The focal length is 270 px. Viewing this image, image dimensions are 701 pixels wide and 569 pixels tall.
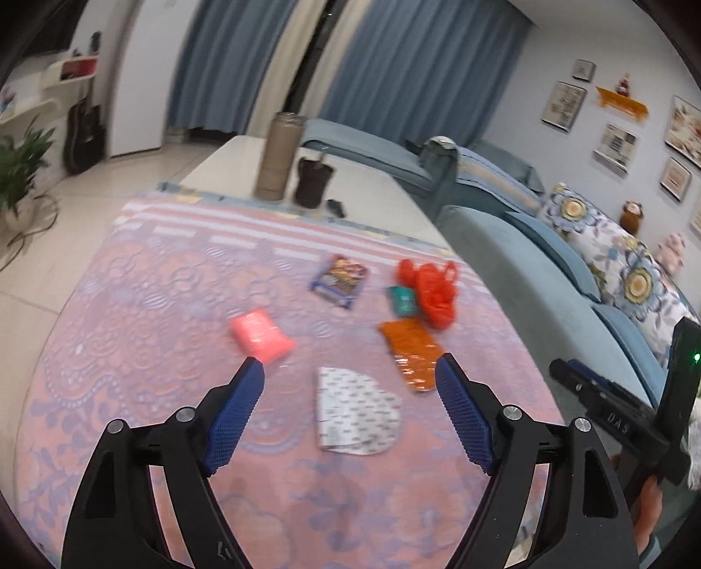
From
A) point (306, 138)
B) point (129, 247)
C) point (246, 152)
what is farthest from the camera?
point (306, 138)

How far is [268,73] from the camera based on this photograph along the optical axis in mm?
1533

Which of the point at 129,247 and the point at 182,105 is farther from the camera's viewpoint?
the point at 182,105

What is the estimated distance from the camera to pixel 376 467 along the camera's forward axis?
0.668ft

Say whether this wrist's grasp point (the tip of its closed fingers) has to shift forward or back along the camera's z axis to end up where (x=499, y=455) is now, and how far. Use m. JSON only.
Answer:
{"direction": "back", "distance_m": 0.074}

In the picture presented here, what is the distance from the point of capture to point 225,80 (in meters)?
1.477

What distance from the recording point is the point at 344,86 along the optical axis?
1739mm

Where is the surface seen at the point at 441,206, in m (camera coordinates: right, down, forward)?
(0.455, -0.415, 1.254)

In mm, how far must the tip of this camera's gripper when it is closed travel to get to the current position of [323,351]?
165

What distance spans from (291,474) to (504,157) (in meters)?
2.341

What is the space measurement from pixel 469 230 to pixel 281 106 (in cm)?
177.4

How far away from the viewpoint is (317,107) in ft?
6.019

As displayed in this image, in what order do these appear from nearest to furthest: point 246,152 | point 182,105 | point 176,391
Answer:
point 176,391, point 246,152, point 182,105

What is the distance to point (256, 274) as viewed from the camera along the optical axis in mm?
344

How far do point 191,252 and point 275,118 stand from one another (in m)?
0.300

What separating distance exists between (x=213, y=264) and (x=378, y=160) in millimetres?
1117

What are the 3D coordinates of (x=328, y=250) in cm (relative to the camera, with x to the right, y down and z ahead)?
(-3.7, -6.6, 45.0)

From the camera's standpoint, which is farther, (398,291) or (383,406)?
(398,291)

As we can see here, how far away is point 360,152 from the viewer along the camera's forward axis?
1.195 meters

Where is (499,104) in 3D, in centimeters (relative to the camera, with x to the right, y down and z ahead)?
(145.8, -181.7, 187.5)

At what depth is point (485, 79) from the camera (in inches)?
67.55

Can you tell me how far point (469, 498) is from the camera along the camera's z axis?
19.4 centimetres

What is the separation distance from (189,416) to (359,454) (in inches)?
7.33

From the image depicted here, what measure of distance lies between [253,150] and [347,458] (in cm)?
92.5

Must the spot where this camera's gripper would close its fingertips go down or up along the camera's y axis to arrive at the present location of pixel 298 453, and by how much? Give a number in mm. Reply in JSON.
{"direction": "down", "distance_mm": 103}

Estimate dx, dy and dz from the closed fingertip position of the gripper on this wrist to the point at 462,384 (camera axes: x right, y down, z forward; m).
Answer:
(0.040, -0.001, -0.044)

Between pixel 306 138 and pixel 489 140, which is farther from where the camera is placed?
pixel 489 140
